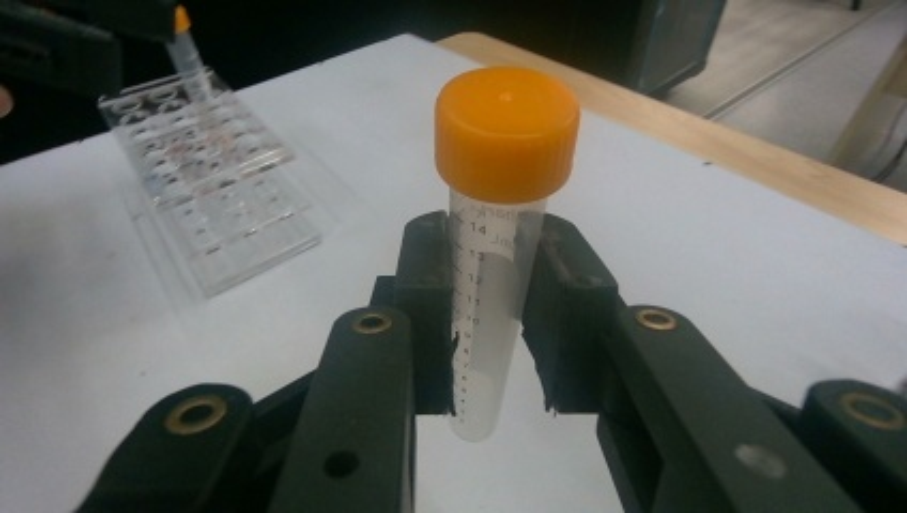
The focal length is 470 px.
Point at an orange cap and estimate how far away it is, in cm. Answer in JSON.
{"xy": [505, 110], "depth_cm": 6.1}
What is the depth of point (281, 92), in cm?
48.2
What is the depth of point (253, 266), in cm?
30.2
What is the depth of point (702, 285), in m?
0.278
